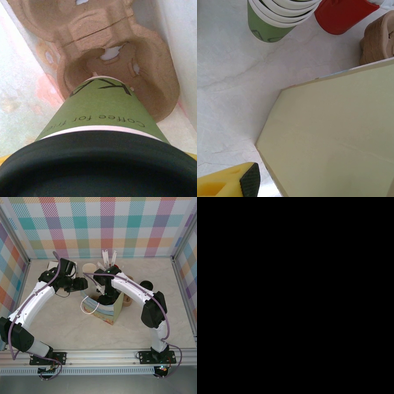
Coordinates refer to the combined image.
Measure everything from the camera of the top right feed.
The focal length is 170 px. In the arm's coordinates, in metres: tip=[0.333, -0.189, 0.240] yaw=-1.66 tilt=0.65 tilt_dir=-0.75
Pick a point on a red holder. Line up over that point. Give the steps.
Red holder: at (344, 15)
Where the gripper would land: (252, 132)
Error right in the picture ≈ 0.139 m
Error up in the picture ≈ 0.197 m
Picture right, in the arm's axes = (cos(yaw), sin(yaw)) = (cos(-1.66), sin(-1.66)) = (-0.089, -0.996)
Picture up, in the arm's axes = (-sin(yaw), cos(yaw)) = (0.996, -0.089)
Move = error right × picture right + error up × picture up = 0.139 × (-0.089, -0.996) + 0.197 × (0.996, -0.089) = (0.184, -0.156) m
New position = tip + move = (0.333, -0.189) + (0.184, -0.156) = (0.517, -0.345) m
Length of the move = √(0.184² + (-0.156)²) = 0.241 m
Lined up before moving (within 0.02 m)? 0.241 ≥ 0.02, so no
